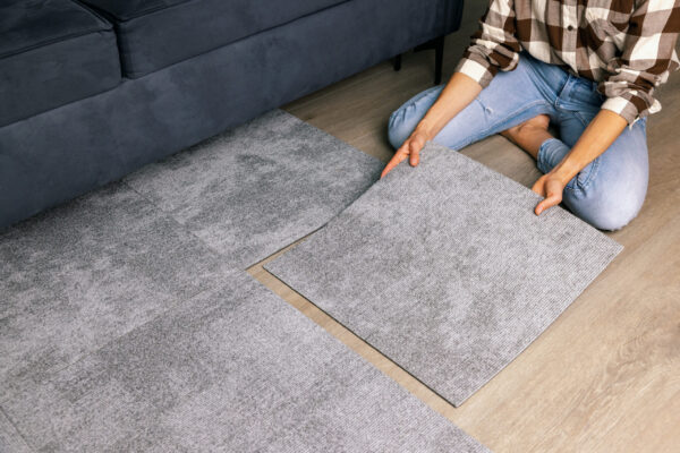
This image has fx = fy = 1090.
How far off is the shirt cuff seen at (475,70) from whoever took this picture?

Around 2.33 m.

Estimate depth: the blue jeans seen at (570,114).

Around 2.35 m.

